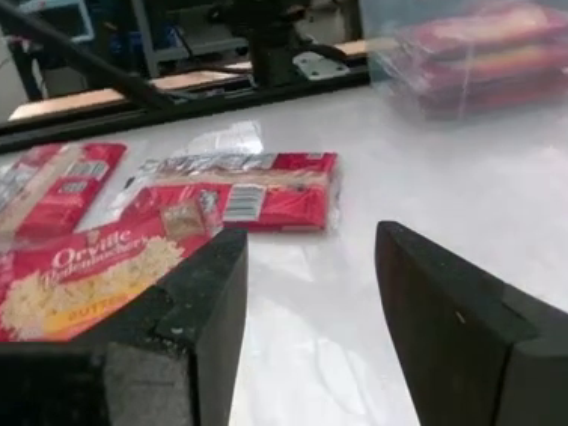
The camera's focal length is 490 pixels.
### Along the gripper's forward direction, how far do the fingertips have left to the red bag at [38, 202]? (Unit: centimeters) Digits only.
26.0

### How far left or right should I steer the arm to line up with the bin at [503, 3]? (Unit: centimeters) Digits only. Use signs: + is right.
+18.3

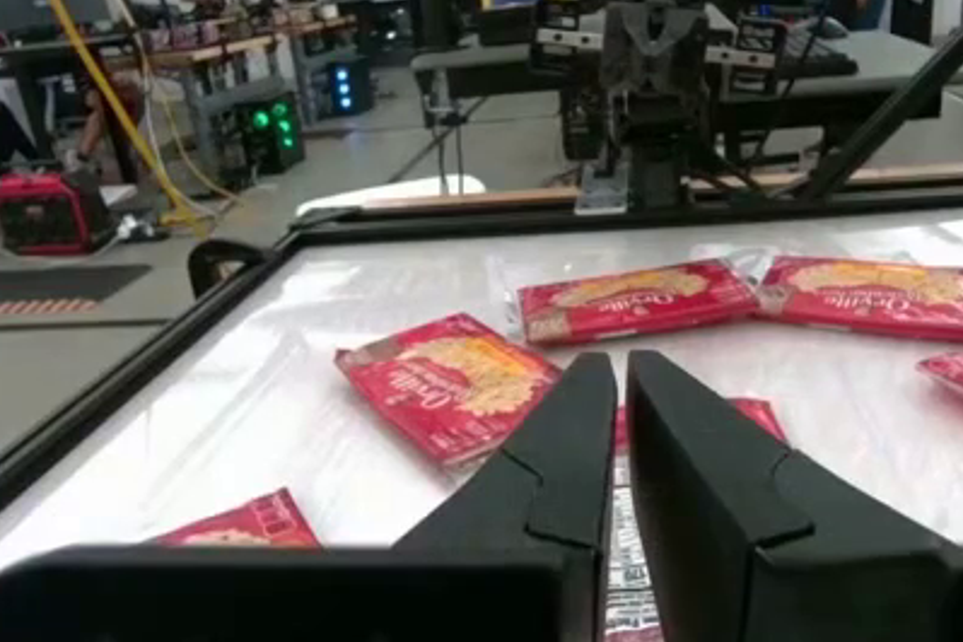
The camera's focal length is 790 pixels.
### Along the gripper's forward direction, how far do the fingertips have left to the red popcorn bag at [454, 384]? (Unit: centimeters) Digits only.
31.9

### How far left or right should I steer the arm to line up with the red popcorn bag at [454, 384]? (Unit: centimeters) Digits only. Use signs: + is right.
-6.8

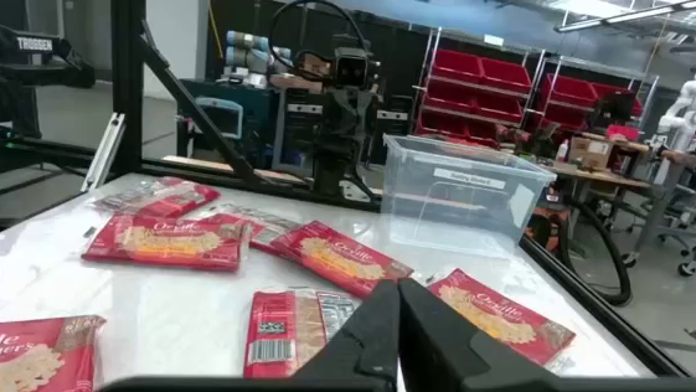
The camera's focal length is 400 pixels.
### Along the gripper's forward direction, how far do the fingertips have left to the red popcorn bag at [25, 360]? (Unit: centimeters) Digits only.
10.6

### How far left or right should I steer the arm to line up with the red popcorn bag at [25, 360]? (Unit: centimeters) Digits only. Positive means right.
-21.6

